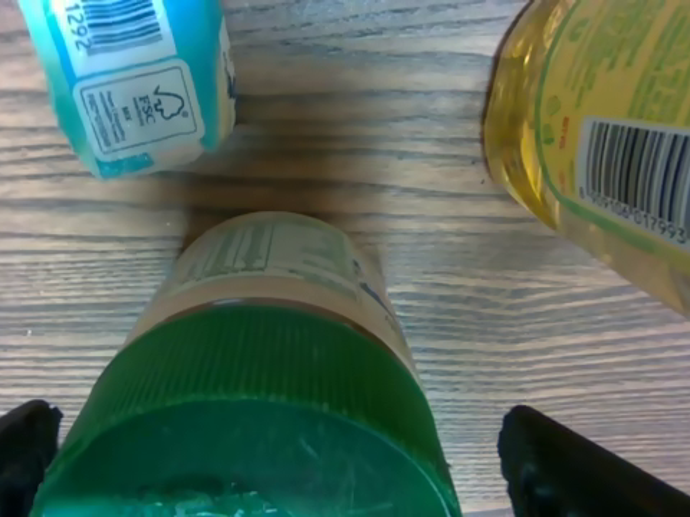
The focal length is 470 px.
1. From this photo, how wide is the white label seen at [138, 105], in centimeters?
1.3 centimeters
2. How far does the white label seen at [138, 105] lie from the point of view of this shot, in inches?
3.0 inches
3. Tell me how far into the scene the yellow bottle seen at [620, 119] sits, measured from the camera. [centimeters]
7.4 centimeters
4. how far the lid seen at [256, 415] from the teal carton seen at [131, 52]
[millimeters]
58 millimeters
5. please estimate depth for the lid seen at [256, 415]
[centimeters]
6.0 centimeters
